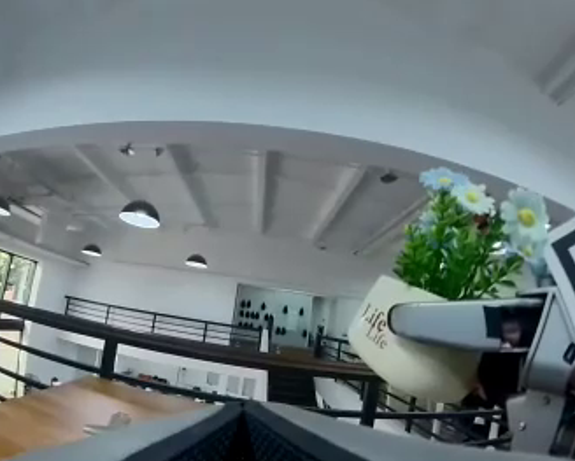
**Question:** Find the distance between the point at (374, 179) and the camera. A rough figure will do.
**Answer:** 4.7 meters

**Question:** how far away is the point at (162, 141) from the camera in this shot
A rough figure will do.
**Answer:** 1.6 meters

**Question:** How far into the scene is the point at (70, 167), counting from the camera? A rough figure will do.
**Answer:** 4.3 meters

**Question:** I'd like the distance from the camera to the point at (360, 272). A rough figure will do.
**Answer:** 8.0 meters

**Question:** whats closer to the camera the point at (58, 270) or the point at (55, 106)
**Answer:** the point at (55, 106)

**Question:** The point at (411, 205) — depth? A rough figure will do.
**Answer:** 5.2 meters

